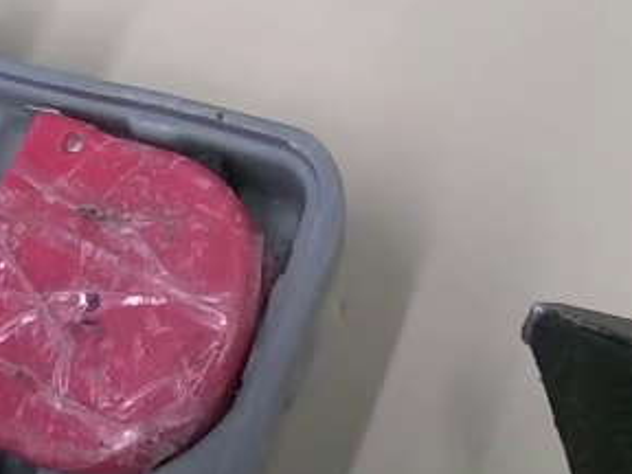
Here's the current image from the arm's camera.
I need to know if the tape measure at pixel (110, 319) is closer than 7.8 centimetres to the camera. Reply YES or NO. NO
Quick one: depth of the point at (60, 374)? 13.5 centimetres
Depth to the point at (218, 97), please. 16.8 centimetres
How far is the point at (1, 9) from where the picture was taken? 19.1 centimetres
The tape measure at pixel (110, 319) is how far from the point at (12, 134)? 5.0 centimetres
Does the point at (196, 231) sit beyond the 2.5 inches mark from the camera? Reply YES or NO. YES
